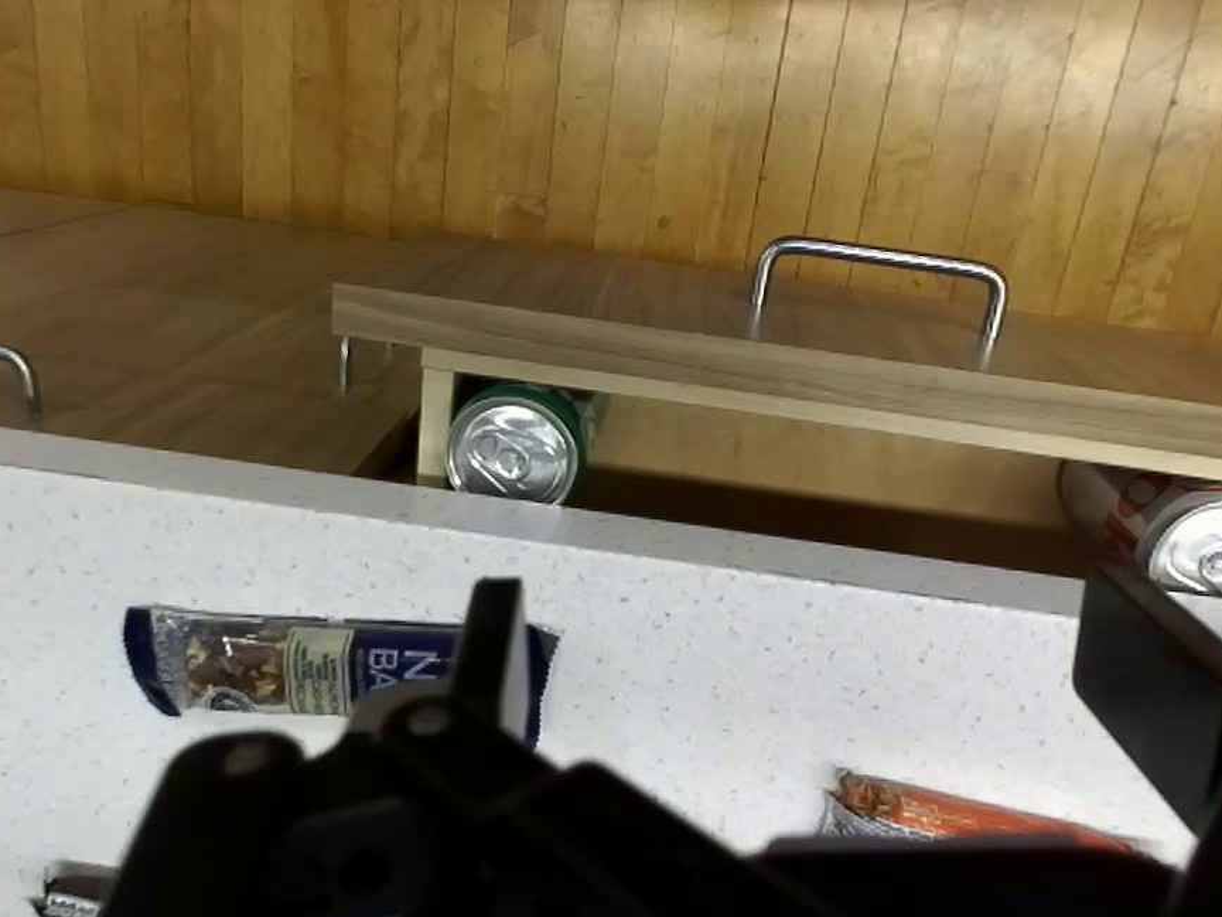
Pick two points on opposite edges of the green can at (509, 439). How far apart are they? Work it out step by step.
Physical size ≈ 5.6 cm
Endpoints: (448, 431), (587, 451)
Size in pixels = √((587 - 448)² + (451 - 431)²) = 140 px
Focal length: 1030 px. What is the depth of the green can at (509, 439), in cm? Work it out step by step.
Distance from the camera = focal length · physical size / size in pixels = 1030 · 5.6 / 140 = 41.2 cm
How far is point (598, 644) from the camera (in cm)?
38.1
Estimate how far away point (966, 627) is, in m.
0.367
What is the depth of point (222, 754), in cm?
10.7
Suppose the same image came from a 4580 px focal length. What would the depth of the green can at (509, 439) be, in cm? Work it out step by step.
Distance from the camera = focal length · physical size / size in pixels = 4580 · 5.6 / 140 = 183.2 cm
